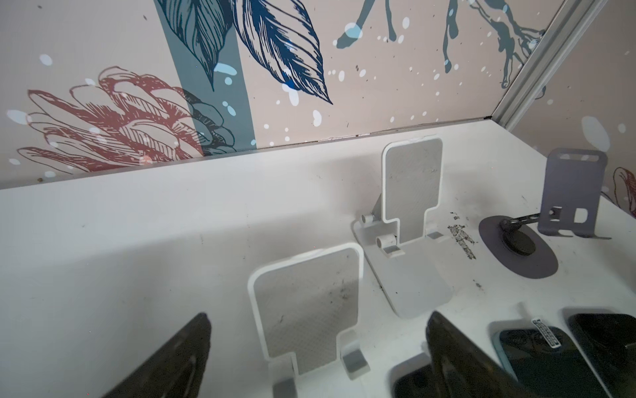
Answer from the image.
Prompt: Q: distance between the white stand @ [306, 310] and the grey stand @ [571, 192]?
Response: 286 millimetres

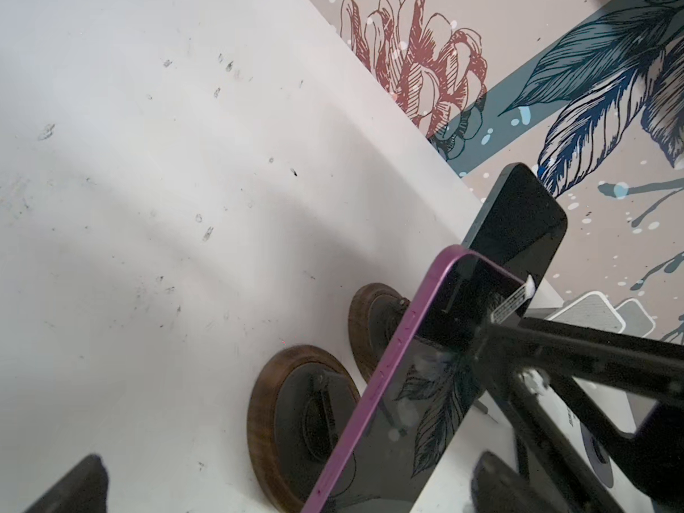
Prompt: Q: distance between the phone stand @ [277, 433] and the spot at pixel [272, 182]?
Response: 169 millimetres

